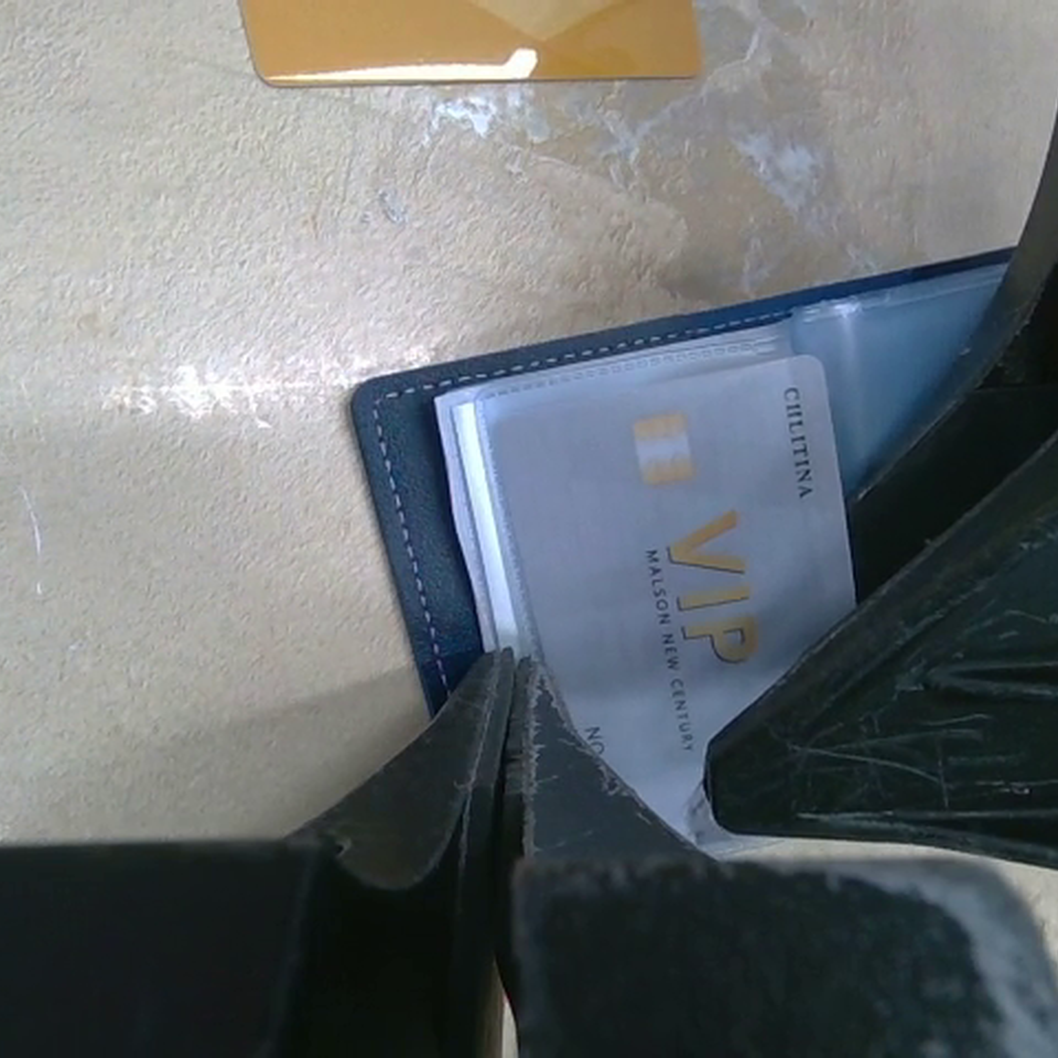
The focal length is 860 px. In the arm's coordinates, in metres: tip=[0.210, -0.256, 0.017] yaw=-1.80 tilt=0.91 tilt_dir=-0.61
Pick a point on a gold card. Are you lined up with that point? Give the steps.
Gold card: at (309, 42)
Spot straight below the gripper: (498, 671)
Error right in the image ≈ -0.035 m
Error up in the image ≈ 0.102 m
Image right, in the arm's axes = (cos(yaw), sin(yaw)) = (cos(-1.80), sin(-1.80)) = (-0.227, -0.974)
Image up, in the arm's axes = (-sin(yaw), cos(yaw)) = (0.974, -0.227)
Move = error right × image right + error up × image up = -0.035 × (-0.227, -0.974) + 0.102 × (0.974, -0.227) = (0.107, 0.011) m
Target = tip + move = (0.210, -0.256) + (0.107, 0.011) = (0.317, -0.245) m
Distance to move = √(0.107² + 0.011²) = 0.108 m
Lined up (within 0.02 m)? 0.108 ≥ 0.02, so no
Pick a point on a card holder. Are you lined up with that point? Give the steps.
Card holder: at (393, 406)
Spot straight below the gripper: (498, 671)
Error right in the image ≈ -0.021 m
Error up in the image ≈ 0.045 m
Image right, in the arm's axes = (cos(yaw), sin(yaw)) = (cos(-1.80), sin(-1.80)) = (-0.227, -0.974)
Image up, in the arm's axes = (-sin(yaw), cos(yaw)) = (0.974, -0.227)
Move = error right × image right + error up × image up = -0.021 × (-0.227, -0.974) + 0.045 × (0.974, -0.227) = (0.049, 0.010) m
Target = tip + move = (0.210, -0.256) + (0.049, 0.010) = (0.259, -0.246) m
Distance to move = √(0.049² + 0.010²) = 0.050 m
Lined up (within 0.02 m)? 0.050 ≥ 0.02, so no
